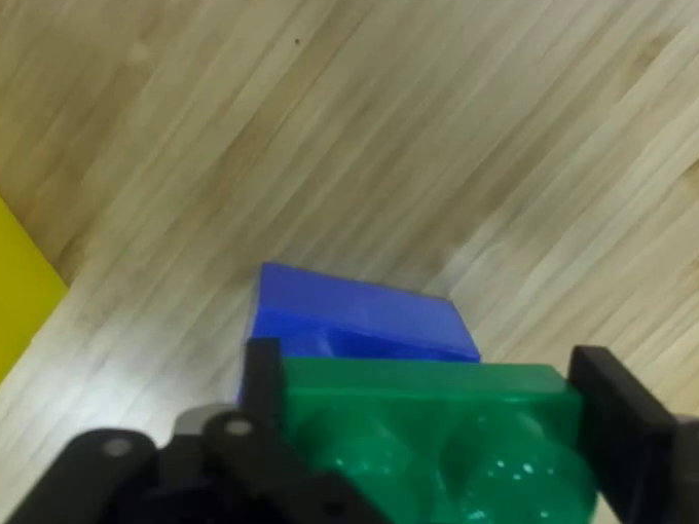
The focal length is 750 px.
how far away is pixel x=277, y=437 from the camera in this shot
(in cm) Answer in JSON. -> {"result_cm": 11.8}
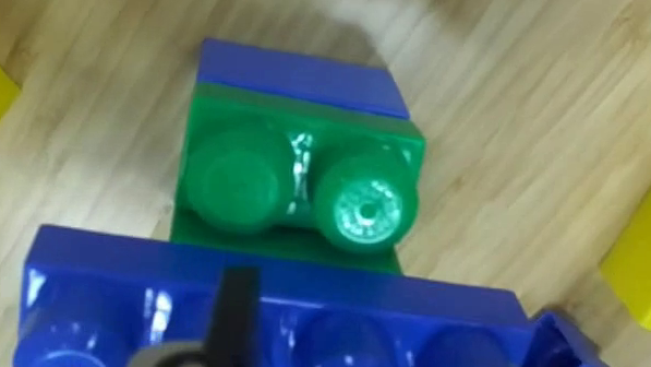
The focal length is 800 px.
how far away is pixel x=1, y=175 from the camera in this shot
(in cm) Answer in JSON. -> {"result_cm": 27.2}
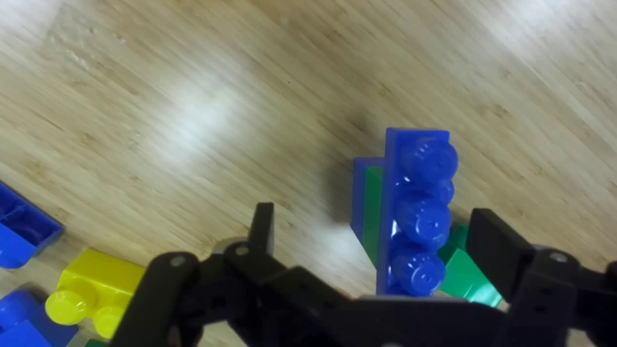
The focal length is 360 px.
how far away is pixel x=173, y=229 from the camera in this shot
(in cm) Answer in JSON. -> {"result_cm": 29.6}
